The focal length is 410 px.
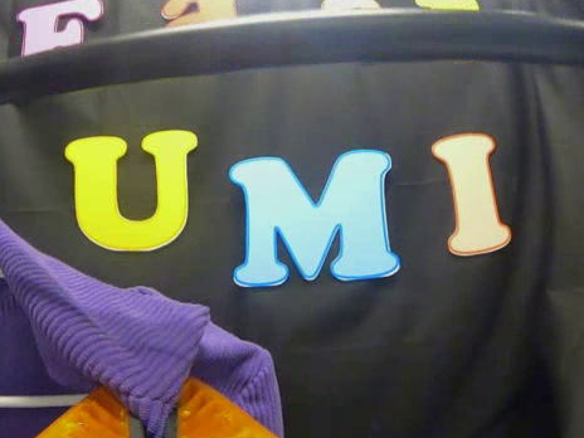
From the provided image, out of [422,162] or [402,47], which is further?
[422,162]

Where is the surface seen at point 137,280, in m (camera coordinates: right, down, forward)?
(-0.321, 0.153, 0.807)

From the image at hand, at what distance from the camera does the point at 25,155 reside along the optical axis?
808 mm

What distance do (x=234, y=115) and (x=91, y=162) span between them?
35.2 cm

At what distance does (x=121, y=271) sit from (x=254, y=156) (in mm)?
403

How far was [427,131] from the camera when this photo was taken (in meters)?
0.88

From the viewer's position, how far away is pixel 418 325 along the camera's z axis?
0.85 m

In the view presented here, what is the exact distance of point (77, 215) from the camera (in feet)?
2.65

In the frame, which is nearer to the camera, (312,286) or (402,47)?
(402,47)

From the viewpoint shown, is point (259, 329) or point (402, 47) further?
point (259, 329)

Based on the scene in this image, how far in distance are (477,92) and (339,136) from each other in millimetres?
404

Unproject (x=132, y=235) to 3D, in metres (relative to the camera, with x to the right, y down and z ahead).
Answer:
(-0.337, 0.045, 0.815)

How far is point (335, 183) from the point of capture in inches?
33.70

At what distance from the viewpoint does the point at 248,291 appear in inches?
32.34

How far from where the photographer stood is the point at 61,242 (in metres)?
0.80

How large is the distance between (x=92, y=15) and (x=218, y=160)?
56.8 cm

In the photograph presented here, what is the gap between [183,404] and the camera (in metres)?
0.11

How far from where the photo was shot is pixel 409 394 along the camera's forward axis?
0.84 meters

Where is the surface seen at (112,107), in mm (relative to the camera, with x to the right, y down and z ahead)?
(-408, -297, 838)

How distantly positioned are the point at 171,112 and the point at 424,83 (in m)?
0.61

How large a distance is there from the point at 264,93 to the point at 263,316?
0.54 metres
